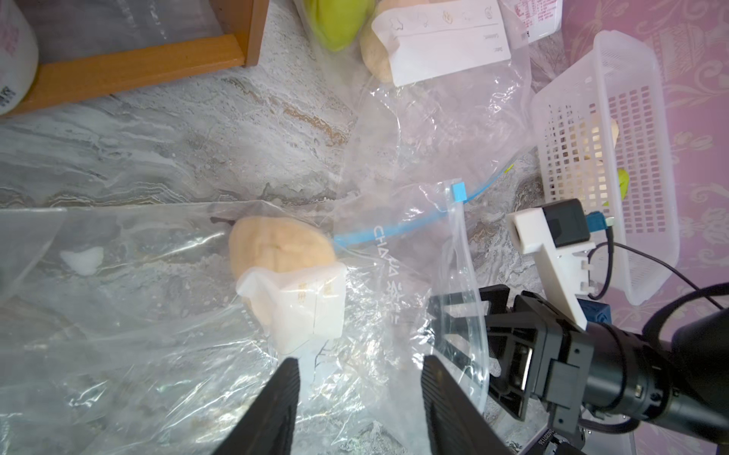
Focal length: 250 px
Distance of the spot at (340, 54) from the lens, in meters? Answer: 0.27 m.
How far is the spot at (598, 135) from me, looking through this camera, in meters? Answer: 0.34 m.
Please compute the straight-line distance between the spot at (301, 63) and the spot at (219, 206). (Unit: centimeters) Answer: 15 cm.
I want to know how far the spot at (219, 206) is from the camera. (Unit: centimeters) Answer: 21 cm.
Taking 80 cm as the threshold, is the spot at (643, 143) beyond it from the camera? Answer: No.
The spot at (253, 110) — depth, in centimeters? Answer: 23 cm.
